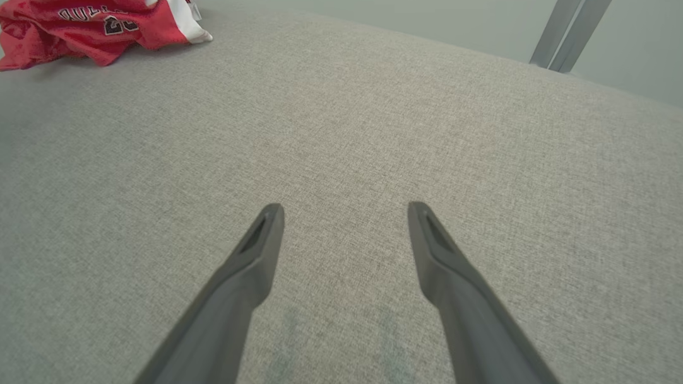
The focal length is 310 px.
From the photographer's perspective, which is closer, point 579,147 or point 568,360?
point 568,360

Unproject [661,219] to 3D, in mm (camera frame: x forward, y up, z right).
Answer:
(192, -17, 202)

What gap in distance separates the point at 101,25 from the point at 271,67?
0.18 meters

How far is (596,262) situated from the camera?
0.570 feet

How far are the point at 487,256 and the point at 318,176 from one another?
11.4 centimetres

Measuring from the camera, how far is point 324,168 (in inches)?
8.48

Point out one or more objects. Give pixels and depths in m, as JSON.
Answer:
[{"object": "grey metal post", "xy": [570, 8], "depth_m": 0.501}]

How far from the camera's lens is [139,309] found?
0.543 ft

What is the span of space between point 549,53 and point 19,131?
2.486 ft

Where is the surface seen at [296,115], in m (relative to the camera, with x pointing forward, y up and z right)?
(0.252, 0.063, -0.037)

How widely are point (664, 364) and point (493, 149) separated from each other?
14.8 cm

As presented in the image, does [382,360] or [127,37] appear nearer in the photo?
[382,360]

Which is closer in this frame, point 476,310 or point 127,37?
point 476,310

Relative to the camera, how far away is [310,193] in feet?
0.67

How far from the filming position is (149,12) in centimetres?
28.8

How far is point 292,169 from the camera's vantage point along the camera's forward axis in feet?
0.71

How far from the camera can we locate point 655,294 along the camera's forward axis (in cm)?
16.3

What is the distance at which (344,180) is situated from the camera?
8.22 inches
